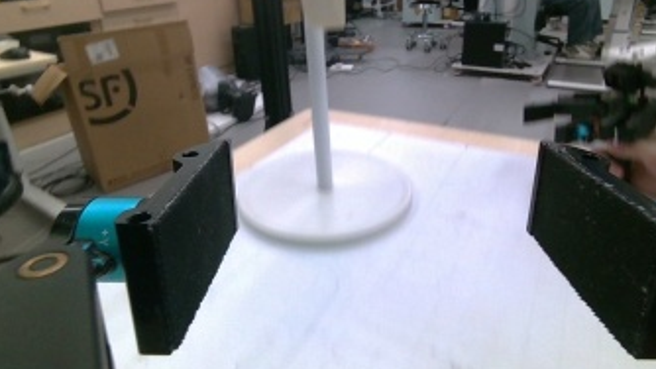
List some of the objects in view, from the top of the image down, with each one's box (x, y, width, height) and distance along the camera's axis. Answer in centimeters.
- brown cardboard box: [59, 22, 149, 168], 181.7 cm
- black computer tower: [462, 22, 45, 47], 319.3 cm
- black computer tower: [232, 26, 29, 54], 333.6 cm
- white round base stand: [238, 151, 174, 92], 50.2 cm

